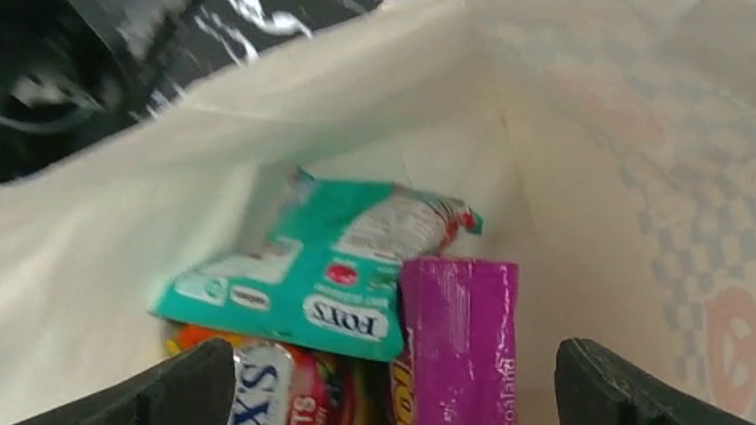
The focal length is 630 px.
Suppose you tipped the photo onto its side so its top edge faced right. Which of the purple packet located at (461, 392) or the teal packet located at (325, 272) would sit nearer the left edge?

the purple packet

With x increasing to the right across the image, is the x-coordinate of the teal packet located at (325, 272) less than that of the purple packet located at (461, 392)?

yes

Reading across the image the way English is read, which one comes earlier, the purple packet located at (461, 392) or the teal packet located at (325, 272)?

the teal packet

